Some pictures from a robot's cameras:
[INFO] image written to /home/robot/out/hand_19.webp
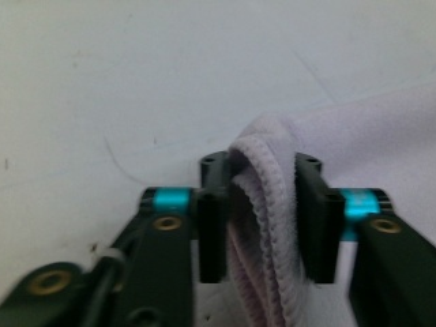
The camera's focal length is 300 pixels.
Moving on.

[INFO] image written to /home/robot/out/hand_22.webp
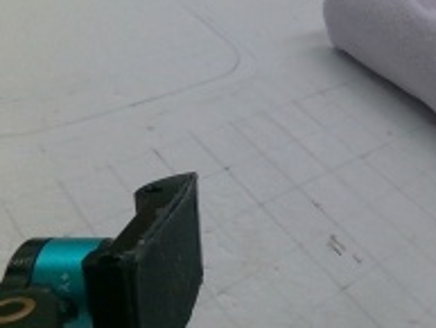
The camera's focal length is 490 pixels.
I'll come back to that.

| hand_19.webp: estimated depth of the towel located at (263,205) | 9 centimeters. |
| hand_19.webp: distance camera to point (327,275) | 8 centimeters. |
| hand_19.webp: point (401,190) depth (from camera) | 16 centimeters. |
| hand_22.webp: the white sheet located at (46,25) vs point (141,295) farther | The white sheet located at (46,25). |
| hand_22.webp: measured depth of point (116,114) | 23 centimeters. |
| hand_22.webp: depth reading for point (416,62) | 25 centimeters. |
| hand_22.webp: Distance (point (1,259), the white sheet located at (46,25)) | 15 centimeters. |
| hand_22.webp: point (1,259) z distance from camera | 17 centimeters. |
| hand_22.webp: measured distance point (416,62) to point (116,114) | 15 centimeters. |
